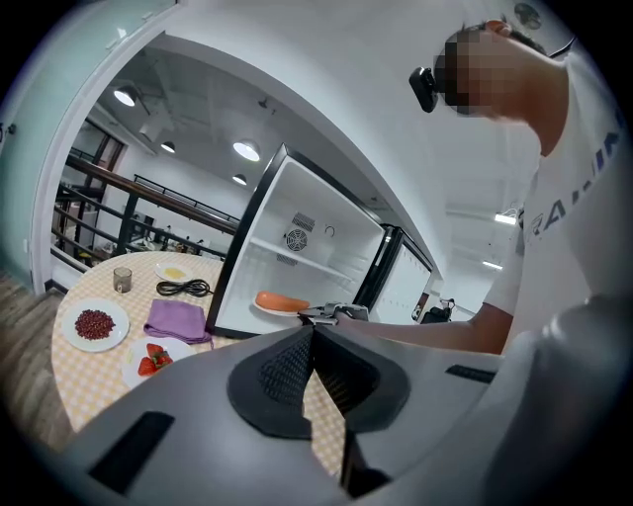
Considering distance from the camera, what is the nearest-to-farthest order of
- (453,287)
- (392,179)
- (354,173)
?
(392,179), (354,173), (453,287)

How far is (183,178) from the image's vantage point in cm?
376.0

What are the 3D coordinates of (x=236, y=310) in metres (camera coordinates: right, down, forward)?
(-0.225, 0.166, 0.386)

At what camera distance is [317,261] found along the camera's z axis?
24.03 inches

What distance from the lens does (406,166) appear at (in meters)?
1.694

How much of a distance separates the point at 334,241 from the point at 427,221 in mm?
2786

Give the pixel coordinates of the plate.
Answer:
(265, 308)

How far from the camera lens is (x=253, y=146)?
2.031 meters

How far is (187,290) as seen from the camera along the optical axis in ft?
1.285

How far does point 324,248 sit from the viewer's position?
2.022 ft

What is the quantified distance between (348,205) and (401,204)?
6.197ft

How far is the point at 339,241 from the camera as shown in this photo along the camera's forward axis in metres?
0.621

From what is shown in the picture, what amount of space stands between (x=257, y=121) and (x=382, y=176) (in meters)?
2.608

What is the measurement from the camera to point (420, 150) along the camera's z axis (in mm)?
1768

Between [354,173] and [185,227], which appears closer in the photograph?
[354,173]

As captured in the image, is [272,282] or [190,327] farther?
[272,282]

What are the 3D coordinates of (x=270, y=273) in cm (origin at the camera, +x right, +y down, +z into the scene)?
(-16.5, 7.4, 53.8)

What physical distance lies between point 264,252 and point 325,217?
0.860ft
